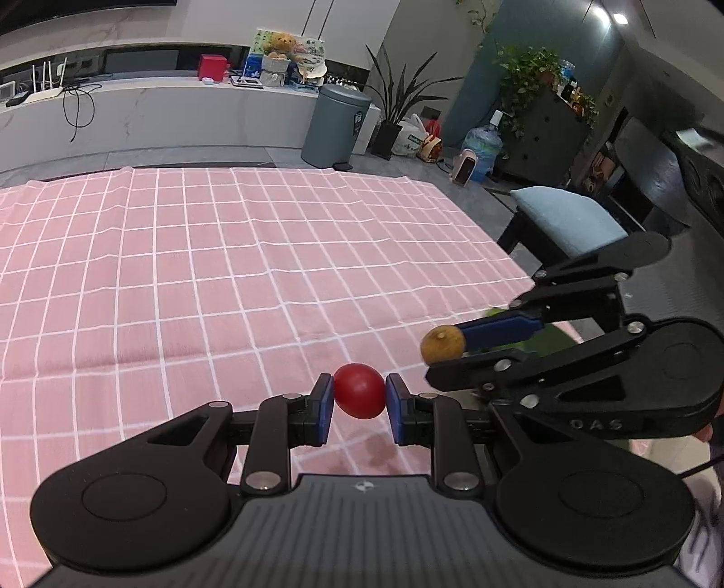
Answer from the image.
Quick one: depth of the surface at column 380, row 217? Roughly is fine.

49 cm

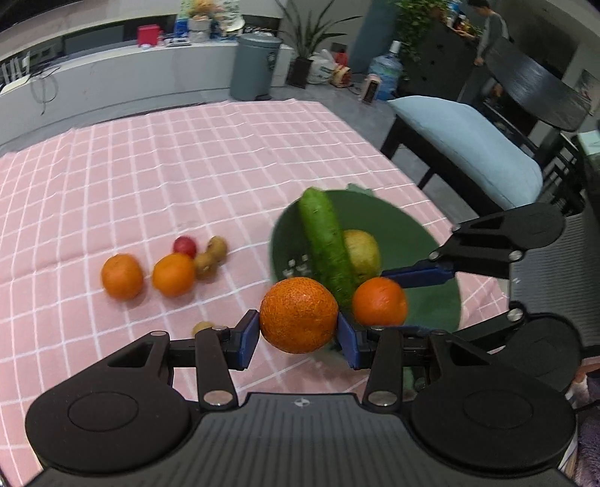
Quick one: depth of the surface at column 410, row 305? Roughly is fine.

29 cm

